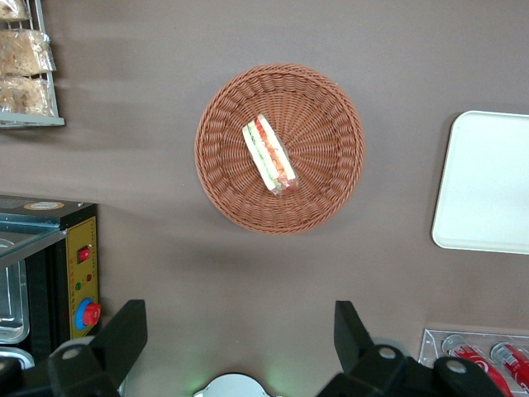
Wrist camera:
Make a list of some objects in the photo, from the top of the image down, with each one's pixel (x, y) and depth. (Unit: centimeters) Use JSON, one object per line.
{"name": "packaged bread", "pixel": [23, 52], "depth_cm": 53.9}
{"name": "packaged bread", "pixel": [26, 95], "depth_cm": 55.2}
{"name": "brown wicker basket", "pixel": [321, 130], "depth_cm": 58.5}
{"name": "wrapped sandwich", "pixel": [268, 153], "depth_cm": 51.7}
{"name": "white rectangular tray", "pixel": [483, 203], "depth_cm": 62.2}
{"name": "black yellow machine", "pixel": [49, 279], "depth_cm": 51.5}
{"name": "clear plastic tray", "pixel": [431, 351], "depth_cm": 68.7}
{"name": "clear plastic tray", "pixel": [26, 361], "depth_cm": 52.8}

